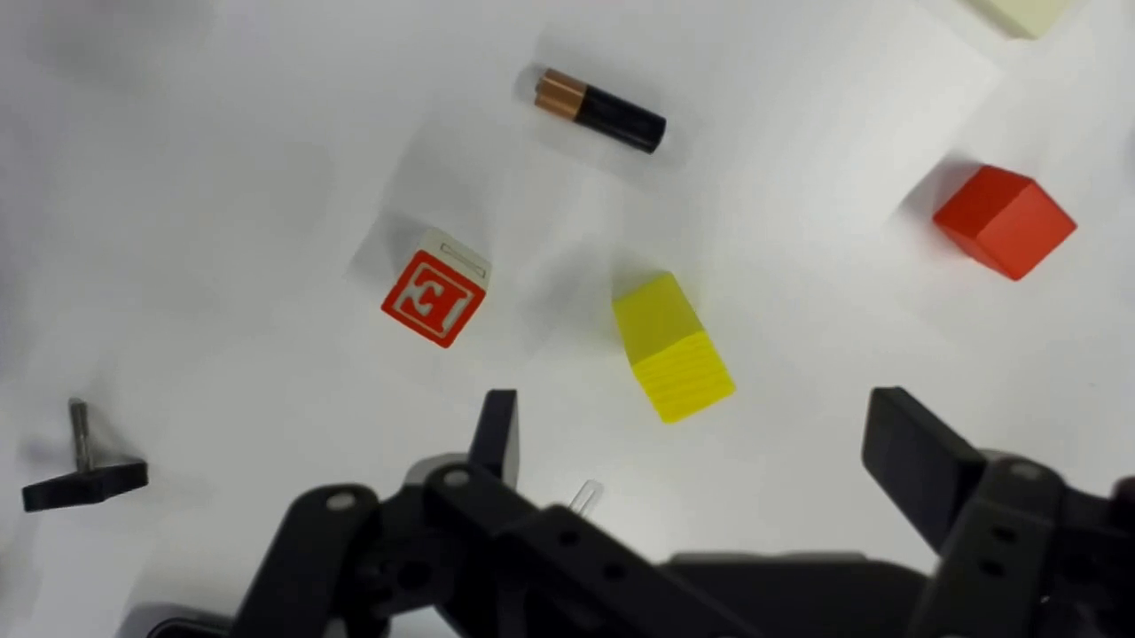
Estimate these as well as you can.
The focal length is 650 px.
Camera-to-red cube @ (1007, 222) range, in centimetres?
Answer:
Approx. 24 cm.
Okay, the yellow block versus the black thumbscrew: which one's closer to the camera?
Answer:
The yellow block.
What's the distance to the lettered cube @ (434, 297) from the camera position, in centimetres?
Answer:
Approx. 23 cm.
